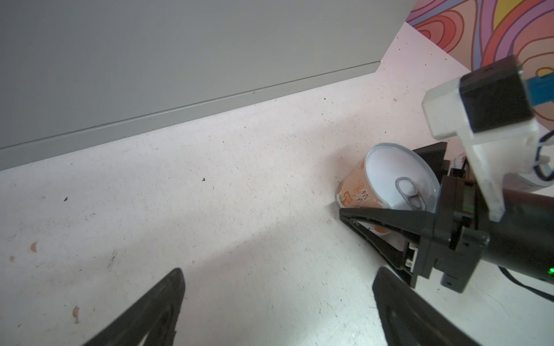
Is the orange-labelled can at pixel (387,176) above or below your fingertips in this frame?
above
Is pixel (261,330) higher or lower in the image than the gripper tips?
lower
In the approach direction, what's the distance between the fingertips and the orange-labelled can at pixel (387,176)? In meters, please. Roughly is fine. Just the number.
0.09
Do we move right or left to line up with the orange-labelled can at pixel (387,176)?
right
